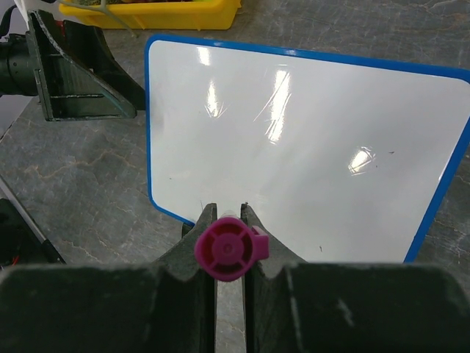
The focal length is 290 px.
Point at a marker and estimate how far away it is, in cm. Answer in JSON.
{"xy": [226, 248], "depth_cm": 7.9}
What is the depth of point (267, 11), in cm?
44.5
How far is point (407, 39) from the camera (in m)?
0.354
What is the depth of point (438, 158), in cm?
20.0
